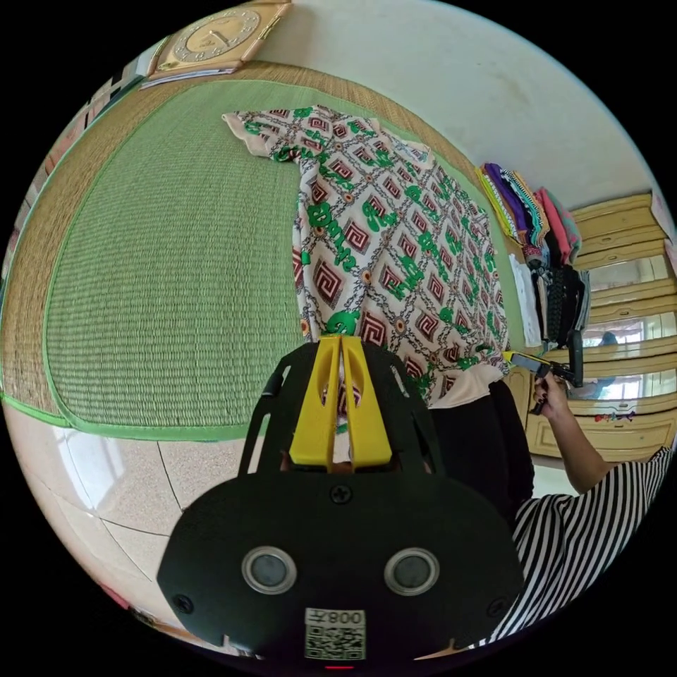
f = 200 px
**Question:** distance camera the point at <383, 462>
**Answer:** 61 millimetres

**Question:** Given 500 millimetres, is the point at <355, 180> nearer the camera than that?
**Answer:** yes

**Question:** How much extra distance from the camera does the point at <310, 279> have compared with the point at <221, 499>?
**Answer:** 156 millimetres

